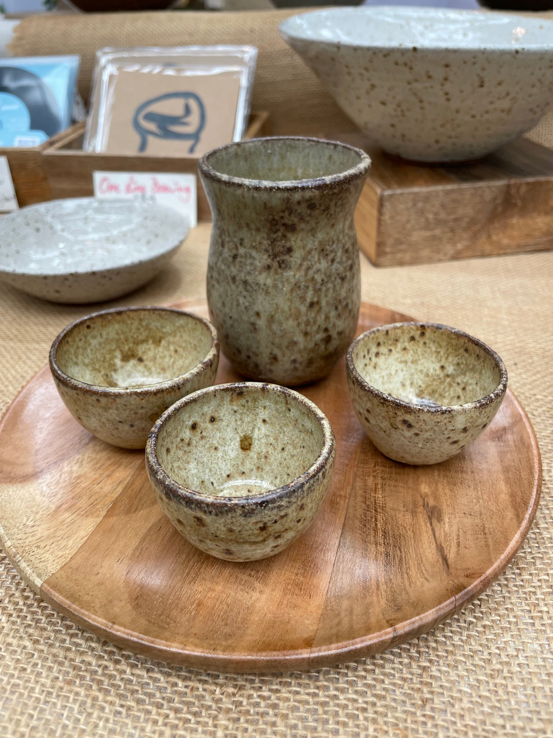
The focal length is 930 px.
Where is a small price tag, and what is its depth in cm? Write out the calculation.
Location: (150, 189)
Endpoints: (93, 179), (196, 197)
Apparent size = sqrt((196 - 93)**2 + (197 - 179)**2) = 105 px
Real size ~ 7.2 cm
Distance = focal length * real size / apparent size = 930 * 7.2 / 105 = 63.8 cm
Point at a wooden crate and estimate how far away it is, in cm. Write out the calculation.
Location: (85, 163)
Endpoints: (47, 170), (268, 134)
Apparent size = sqrt((268 - 47)**2 + (170 - 134)**2) = 224 px
Real size ~ 15.6 cm
Distance = focal length * real size / apparent size = 930 * 15.6 / 224 = 64.8 cm
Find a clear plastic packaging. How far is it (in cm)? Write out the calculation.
Location: (169, 99)
Endpoints: (89, 115), (251, 84)
Apparent size = sqrt((251 - 89)**2 + (115 - 84)**2) = 165 px
Real size ~ 12.0 cm
Distance = focal length * real size / apparent size = 930 * 12.0 / 165 = 67.6 cm
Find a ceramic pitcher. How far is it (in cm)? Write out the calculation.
Location: (284, 254)
Endpoints: (282, 139), (284, 383)
Apparent size = sqrt((284 - 282)**2 + (383 - 139)**2) = 244 px
Real size ~ 11.6 cm
Distance = focal length * real size / apparent size = 930 * 11.6 / 244 = 44.2 cm
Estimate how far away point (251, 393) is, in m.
0.417
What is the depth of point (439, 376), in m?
0.454
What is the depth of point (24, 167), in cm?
64.7
